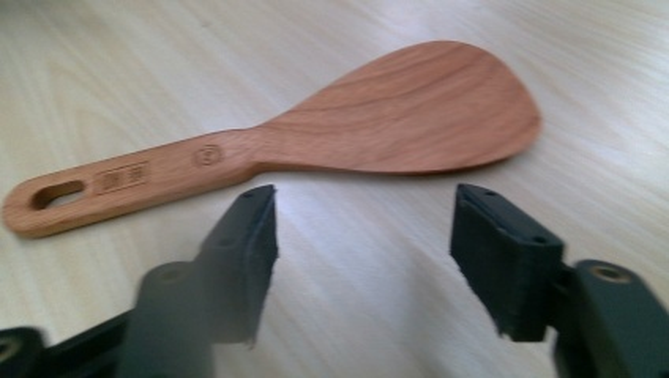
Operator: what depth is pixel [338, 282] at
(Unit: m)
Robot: Pixel [338, 282] sits about 0.124m away.
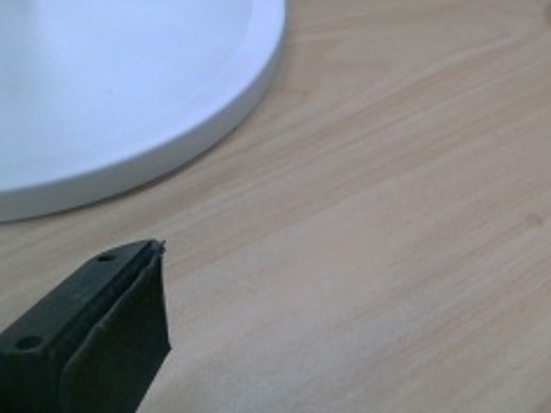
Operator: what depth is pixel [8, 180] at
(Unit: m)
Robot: Pixel [8, 180] sits about 0.144m away.
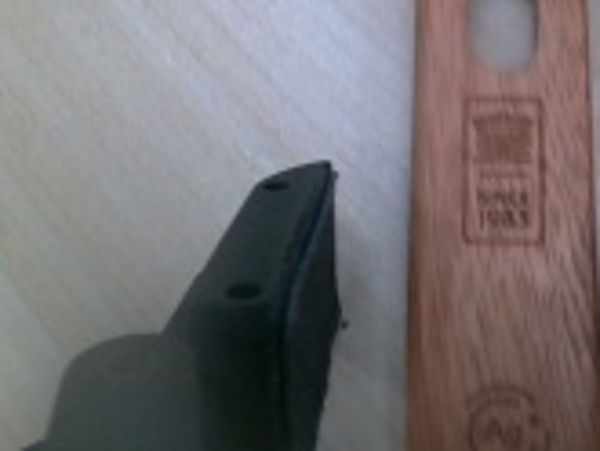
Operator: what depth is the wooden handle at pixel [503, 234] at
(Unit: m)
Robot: The wooden handle at pixel [503, 234] sits about 0.101m away.
